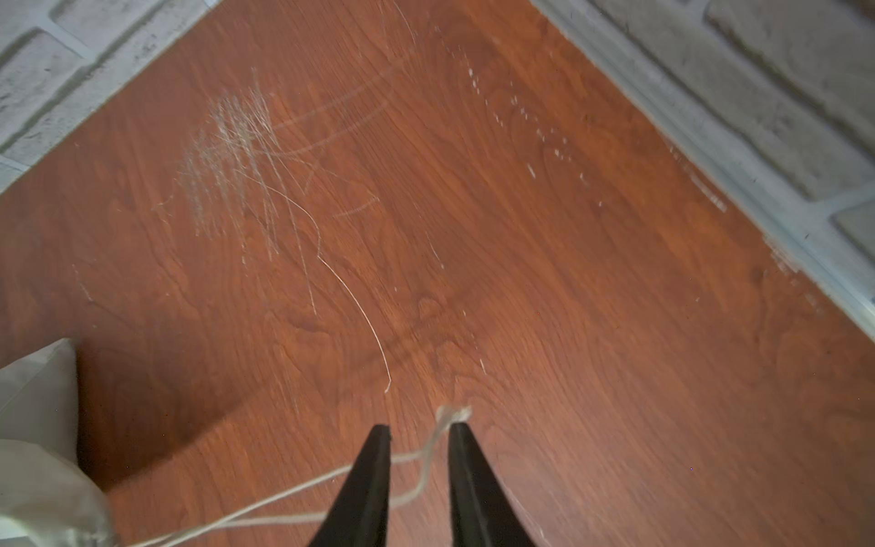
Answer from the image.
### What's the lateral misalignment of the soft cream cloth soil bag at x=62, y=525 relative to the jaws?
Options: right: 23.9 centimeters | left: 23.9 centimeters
left: 23.9 centimeters

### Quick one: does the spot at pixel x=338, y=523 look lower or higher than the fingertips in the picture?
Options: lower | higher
lower

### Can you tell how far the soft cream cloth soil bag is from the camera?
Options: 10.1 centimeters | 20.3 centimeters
20.3 centimeters

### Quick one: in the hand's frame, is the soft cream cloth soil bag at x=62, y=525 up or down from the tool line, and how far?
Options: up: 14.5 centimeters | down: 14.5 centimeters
down: 14.5 centimeters

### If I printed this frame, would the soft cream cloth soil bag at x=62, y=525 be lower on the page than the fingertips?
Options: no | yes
yes

